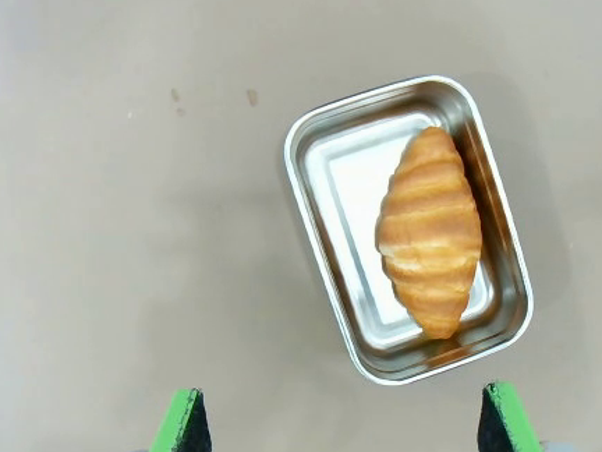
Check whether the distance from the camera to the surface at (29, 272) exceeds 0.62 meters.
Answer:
No
